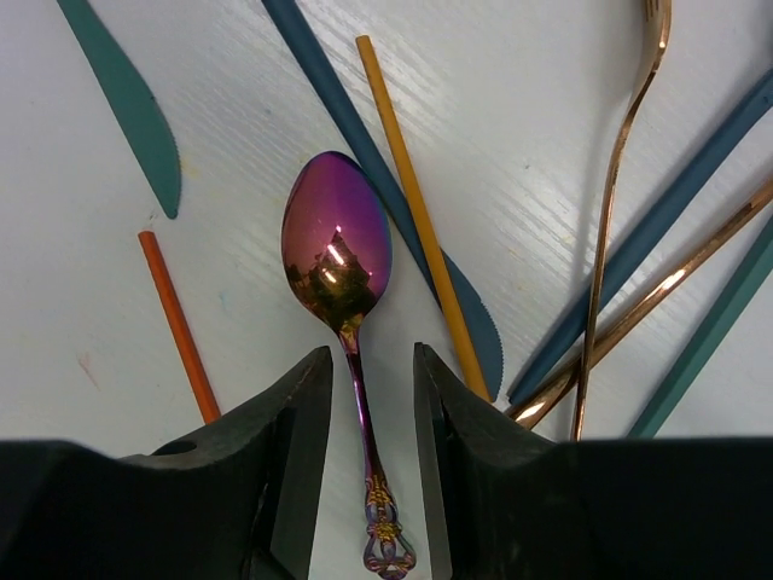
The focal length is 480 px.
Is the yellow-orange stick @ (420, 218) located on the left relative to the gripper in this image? no
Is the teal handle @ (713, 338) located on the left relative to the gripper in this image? no
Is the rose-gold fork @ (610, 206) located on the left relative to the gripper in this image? no
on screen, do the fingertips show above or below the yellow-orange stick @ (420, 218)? below
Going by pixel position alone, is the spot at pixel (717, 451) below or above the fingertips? below
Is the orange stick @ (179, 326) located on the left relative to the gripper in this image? yes
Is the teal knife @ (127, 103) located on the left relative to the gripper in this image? yes
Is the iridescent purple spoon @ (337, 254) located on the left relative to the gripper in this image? yes
